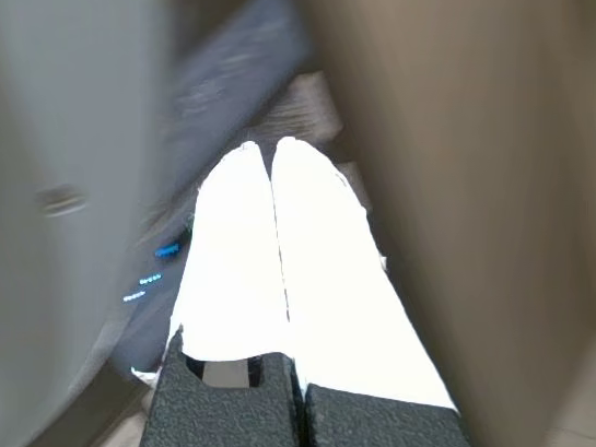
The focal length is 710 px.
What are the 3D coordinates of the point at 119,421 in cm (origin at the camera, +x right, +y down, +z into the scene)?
(-17.5, 19.1, 67.4)

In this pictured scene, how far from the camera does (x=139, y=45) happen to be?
0.542 ft

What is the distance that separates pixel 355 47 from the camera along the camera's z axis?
0.896 m

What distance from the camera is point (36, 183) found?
181 mm

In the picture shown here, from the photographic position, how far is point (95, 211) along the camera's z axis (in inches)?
7.49

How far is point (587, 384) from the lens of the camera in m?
1.673

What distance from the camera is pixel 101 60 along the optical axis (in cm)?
16.5

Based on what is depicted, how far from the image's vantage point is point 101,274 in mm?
204

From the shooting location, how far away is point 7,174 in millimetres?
178

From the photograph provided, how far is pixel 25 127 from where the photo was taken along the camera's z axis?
0.171 m
